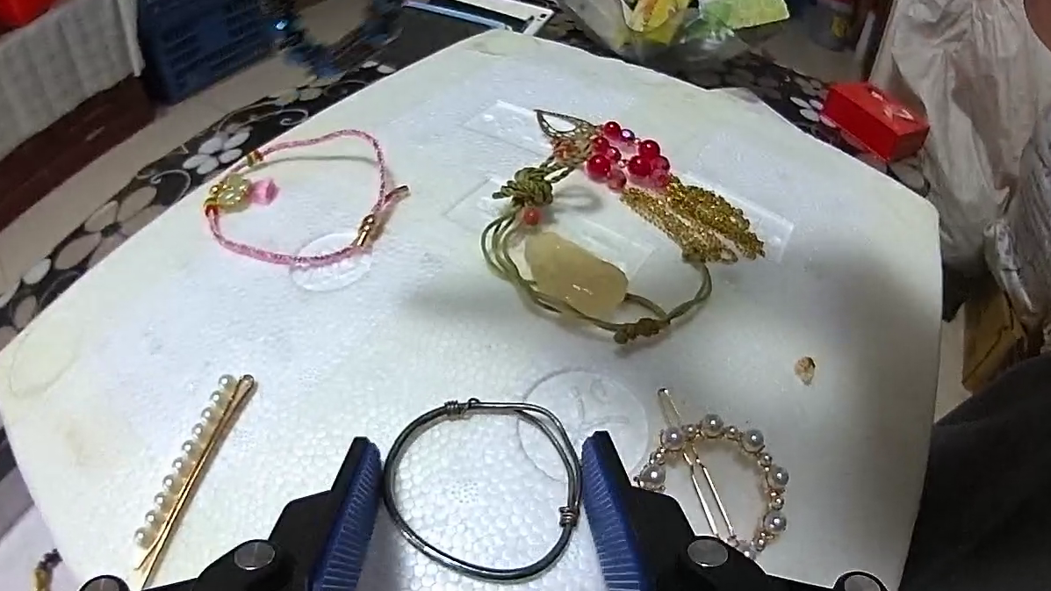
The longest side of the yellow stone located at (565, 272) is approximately 3 centimetres.
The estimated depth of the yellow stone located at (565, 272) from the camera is 16 centimetres.
